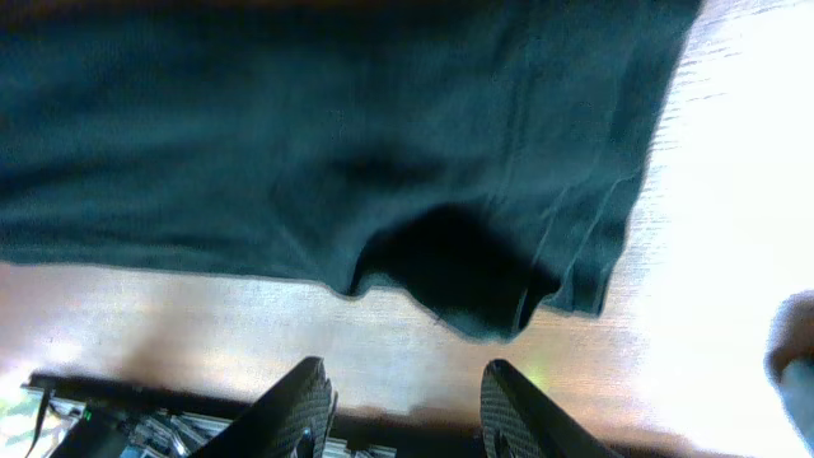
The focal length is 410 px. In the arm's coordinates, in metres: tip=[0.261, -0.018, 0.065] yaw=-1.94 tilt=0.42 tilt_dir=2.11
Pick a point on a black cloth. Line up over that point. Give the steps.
Black cloth: at (391, 145)
Spot straight below the gripper: (454, 204)
Offset right in the picture ≈ -0.023 m
Offset up in the picture ≈ 0.018 m
Picture right, in the arm's axes = (cos(yaw), sin(yaw)) = (cos(-1.94), sin(-1.94)) = (-0.361, -0.933)
Picture up, in the arm's axes = (-sin(yaw), cos(yaw)) = (0.933, -0.361)
Move = offset right · picture right + offset up · picture up = -0.023 · (-0.361, -0.933) + 0.018 · (0.933, -0.361) = (0.025, 0.015) m
Goal = tip + move = (0.261, -0.018) + (0.025, 0.015) = (0.286, -0.003) m
Length of the move = √(0.025² + 0.015²) = 0.029 m
Lined up to begin with (within 0.02 m)? 0.029 ≥ 0.02, so no
